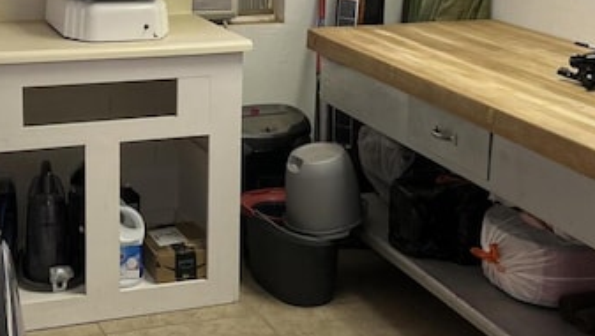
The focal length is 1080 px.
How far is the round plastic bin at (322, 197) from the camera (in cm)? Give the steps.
Edge pixels: (322, 142), (323, 239)
Real size ≈ 31.0 cm
Size in pixels = √((323 - 322)² + (239 - 142)²) = 97 px
Depth = focal length · real size / size in pixels = 1080 · 31.0 / 97 = 345.2 cm
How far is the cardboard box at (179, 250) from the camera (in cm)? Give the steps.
Edge pixels: (143, 255), (206, 255)
Real size ≈ 20.1 cm
Size in pixels = 206 - 143 = 63 px
Depth = focal length · real size / size in pixels = 1080 · 20.1 / 63 = 344.6 cm
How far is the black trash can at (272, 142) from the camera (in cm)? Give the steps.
Edge pixels: (276, 103), (276, 188)
Real size ≈ 30.1 cm
Size in pixels = 188 - 103 = 85 px
Depth = focal length · real size / size in pixels = 1080 · 30.1 / 85 = 382.4 cm
